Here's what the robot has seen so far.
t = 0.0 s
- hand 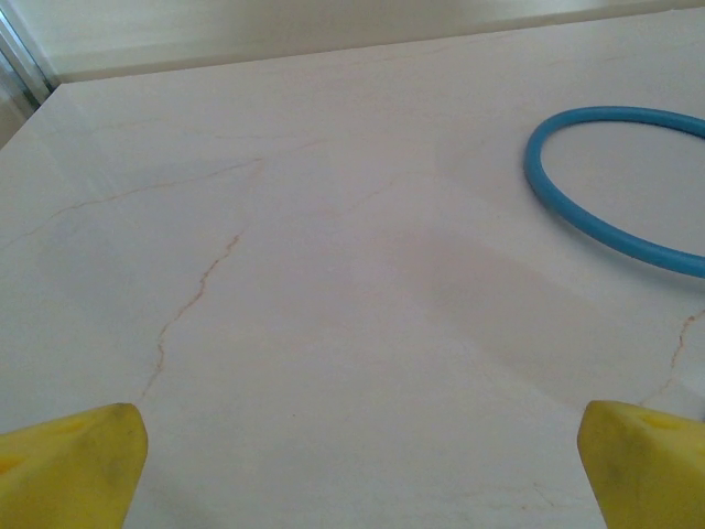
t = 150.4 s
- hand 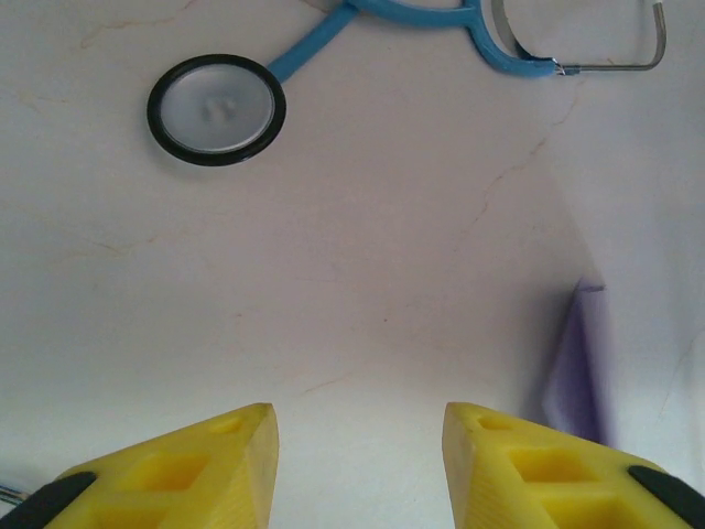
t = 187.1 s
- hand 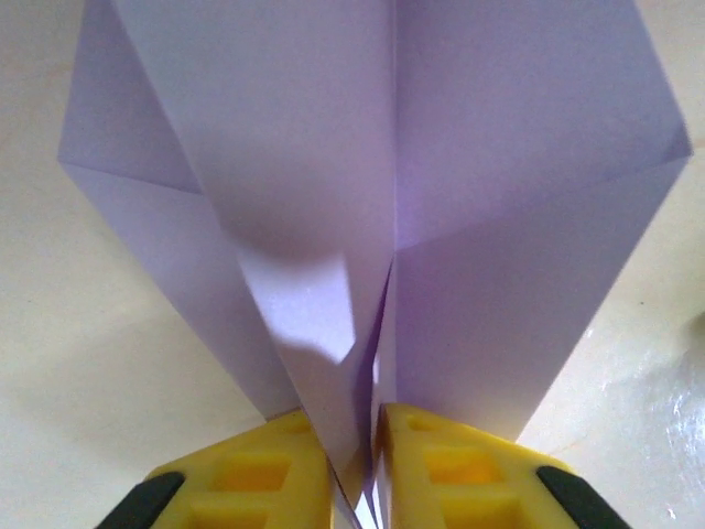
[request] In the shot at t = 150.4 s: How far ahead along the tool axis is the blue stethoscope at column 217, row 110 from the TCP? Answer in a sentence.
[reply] Counting only the direction the gripper points, the blue stethoscope at column 217, row 110 is ahead of the jaw tips by 93 millimetres.
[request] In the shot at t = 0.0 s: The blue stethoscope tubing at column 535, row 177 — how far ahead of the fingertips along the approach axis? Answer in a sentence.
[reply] Only counting the approach direction, the blue stethoscope tubing at column 535, row 177 is forward of the fingertip plane by 152 millimetres.
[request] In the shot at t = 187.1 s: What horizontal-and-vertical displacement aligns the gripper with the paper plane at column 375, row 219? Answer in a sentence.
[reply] The lateral and vertical move bringing the gripper in line with the paper plane at column 375, row 219 is 3 millimetres right and 42 millimetres up.
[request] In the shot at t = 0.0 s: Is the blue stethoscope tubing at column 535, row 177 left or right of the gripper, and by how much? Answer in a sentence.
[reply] The off-center distance of the blue stethoscope tubing at column 535, row 177 from the gripper centerline is 92 millimetres right.
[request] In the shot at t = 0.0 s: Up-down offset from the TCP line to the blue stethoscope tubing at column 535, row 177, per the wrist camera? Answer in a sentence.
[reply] To bring the jaws onto the blue stethoscope tubing at column 535, row 177 vertically in the wrist view, the gripper should travel 15 millimetres up.
